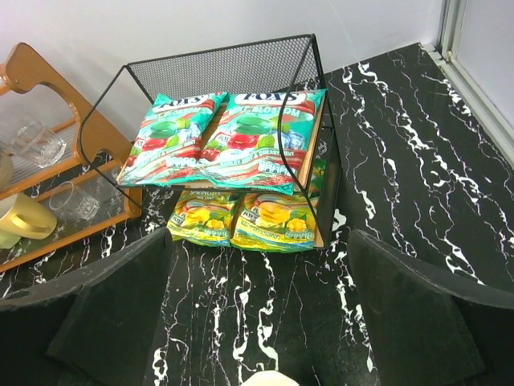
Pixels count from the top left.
how much left or right till im lined up with the teal mint bag at (239, 157) About 2.1 centimeters to the left.
How far ahead, along the approach direction, is the teal mint bag at (239, 157) from the gripper fingers? Something like 18.2 centimeters.
